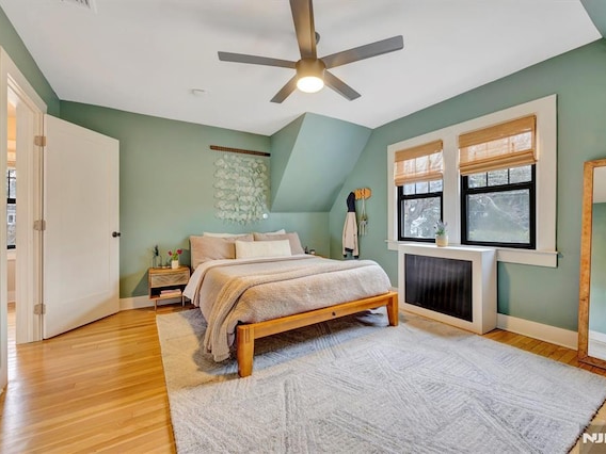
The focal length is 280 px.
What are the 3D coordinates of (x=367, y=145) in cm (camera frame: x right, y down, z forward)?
(105, -131, 445)

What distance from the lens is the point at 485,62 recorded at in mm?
2496

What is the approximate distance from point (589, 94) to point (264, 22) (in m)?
2.70

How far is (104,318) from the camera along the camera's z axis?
327cm

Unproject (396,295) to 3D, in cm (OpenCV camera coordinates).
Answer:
(98, 72, 288)

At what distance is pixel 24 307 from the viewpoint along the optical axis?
103 inches

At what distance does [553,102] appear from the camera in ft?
8.05

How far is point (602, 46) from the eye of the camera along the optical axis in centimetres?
218

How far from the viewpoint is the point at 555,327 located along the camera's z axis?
247 centimetres

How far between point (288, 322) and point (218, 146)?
3.02 m

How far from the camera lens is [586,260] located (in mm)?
2188

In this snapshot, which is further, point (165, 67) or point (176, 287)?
point (176, 287)

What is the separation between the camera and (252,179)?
449cm

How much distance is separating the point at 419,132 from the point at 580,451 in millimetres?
3291

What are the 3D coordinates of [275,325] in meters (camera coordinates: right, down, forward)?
(-0.21, 0.78, 2.18)

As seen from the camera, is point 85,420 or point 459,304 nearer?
point 85,420

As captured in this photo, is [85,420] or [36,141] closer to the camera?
[85,420]

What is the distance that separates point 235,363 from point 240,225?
8.32 ft

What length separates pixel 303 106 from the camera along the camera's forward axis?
11.3 feet

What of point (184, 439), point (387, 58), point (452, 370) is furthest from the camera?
point (387, 58)

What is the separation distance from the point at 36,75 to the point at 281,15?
7.82 feet

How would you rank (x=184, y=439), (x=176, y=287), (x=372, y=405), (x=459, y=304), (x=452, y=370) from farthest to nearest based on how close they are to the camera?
(x=176, y=287)
(x=459, y=304)
(x=452, y=370)
(x=372, y=405)
(x=184, y=439)

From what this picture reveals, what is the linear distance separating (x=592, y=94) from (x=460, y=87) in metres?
1.09
